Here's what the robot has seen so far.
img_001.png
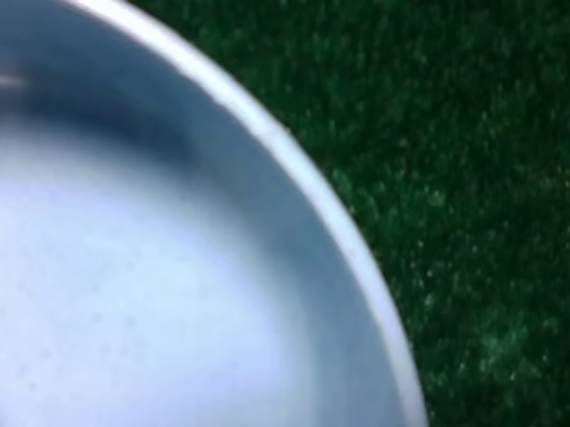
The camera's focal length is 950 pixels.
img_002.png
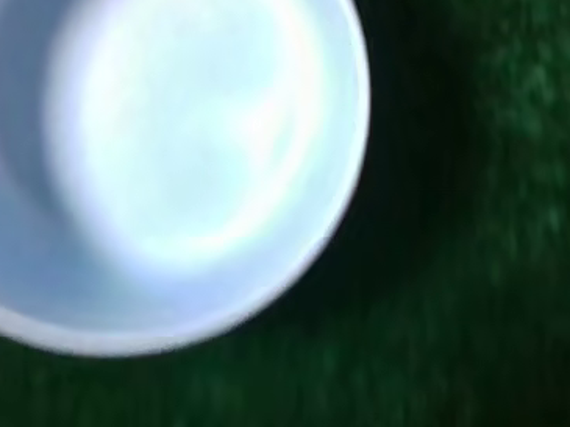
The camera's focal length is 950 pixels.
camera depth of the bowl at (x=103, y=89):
0.26 meters.
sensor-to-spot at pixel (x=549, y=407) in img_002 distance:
0.28 meters.
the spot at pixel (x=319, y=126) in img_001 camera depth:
0.15 meters.
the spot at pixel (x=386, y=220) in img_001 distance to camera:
0.15 meters.
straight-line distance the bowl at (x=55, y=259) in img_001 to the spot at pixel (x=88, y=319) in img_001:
0.01 meters.
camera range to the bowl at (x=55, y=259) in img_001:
0.14 meters.
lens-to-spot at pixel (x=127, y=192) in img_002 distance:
0.26 meters.
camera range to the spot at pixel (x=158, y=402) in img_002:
0.27 meters.
